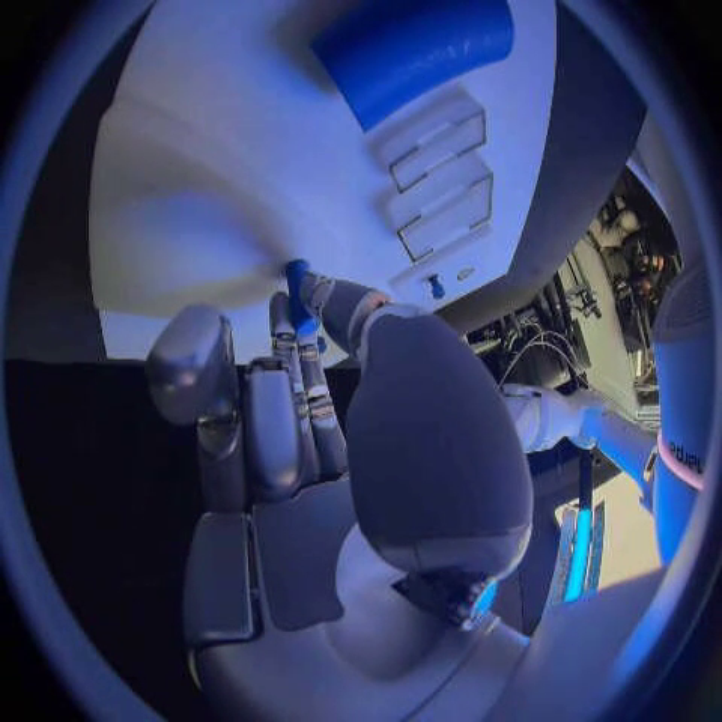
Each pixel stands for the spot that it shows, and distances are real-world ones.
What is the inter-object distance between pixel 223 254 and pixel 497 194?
206 mm

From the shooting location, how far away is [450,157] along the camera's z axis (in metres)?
0.079

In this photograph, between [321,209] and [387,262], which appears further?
[387,262]

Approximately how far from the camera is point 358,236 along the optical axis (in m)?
0.135

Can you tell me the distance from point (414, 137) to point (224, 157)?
90 millimetres

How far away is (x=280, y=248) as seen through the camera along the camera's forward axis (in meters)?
0.122

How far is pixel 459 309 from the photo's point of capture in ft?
1.177

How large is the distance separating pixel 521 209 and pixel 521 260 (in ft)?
0.460

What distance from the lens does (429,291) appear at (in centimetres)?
23.5

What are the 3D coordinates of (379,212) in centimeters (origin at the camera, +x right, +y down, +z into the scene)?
(1.6, -7.8, 12.0)

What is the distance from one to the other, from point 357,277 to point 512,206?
15.8 cm

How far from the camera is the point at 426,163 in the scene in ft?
0.268

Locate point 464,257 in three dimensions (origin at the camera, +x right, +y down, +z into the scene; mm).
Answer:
(117, -89, 191)

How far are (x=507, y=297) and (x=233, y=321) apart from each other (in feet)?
1.748

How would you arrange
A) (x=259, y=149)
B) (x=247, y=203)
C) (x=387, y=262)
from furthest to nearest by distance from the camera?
(x=387, y=262) → (x=247, y=203) → (x=259, y=149)

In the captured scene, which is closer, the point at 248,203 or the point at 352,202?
the point at 248,203

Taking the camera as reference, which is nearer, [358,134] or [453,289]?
[358,134]

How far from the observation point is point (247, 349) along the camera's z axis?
0.231 m

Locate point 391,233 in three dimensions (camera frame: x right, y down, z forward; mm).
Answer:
(27, -76, 140)

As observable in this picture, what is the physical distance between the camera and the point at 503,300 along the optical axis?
0.402m

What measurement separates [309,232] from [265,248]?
0.030m

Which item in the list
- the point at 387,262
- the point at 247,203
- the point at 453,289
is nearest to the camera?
the point at 247,203

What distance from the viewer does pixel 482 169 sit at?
8.1 centimetres
